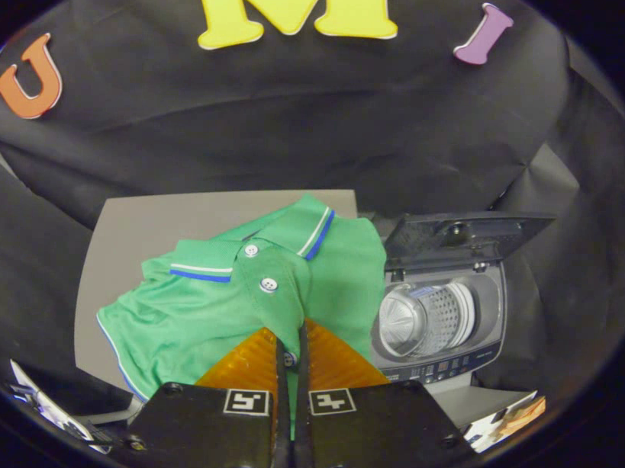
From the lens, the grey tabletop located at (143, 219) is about 27.8 centimetres away.
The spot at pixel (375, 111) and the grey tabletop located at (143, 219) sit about 60.0 centimetres from each other.
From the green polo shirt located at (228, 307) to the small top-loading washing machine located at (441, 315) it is 60.7 centimetres.
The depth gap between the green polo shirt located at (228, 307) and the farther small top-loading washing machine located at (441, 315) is 41.8 centimetres.
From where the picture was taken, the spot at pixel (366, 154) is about 74.2 centimetres away.
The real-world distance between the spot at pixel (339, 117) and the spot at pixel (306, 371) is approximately 64.1 centimetres.
